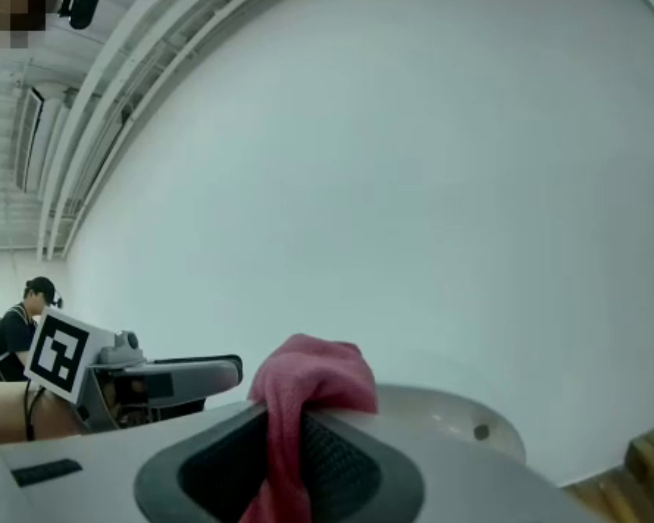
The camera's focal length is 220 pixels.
i need the depth for the cloth @ <304, 372>
Answer: It's 92 millimetres away.
Work out which of the spot at pixel <415, 202> and the spot at pixel <343, 140> is closer to the camera.
Answer: The spot at pixel <415, 202> sits closer.
Between the spot at pixel <403, 237> and the spot at pixel <331, 159>, what's closest to the camera?
Answer: The spot at pixel <403, 237> is the nearer one.
For this image, determine the depth of the spot at pixel <327, 246>.
Answer: About 646 millimetres from the camera.
Based on this photo, what's the distance between the spot at pixel <381, 124> and the cloth @ <304, 372>?
Answer: approx 758 millimetres
Need depth of the spot at pixel <381, 124> from the camera.
Answer: Around 654 millimetres.
Tell me the distance between the spot at pixel <331, 159> and the spot at pixel <418, 215>.
Answer: 311 millimetres
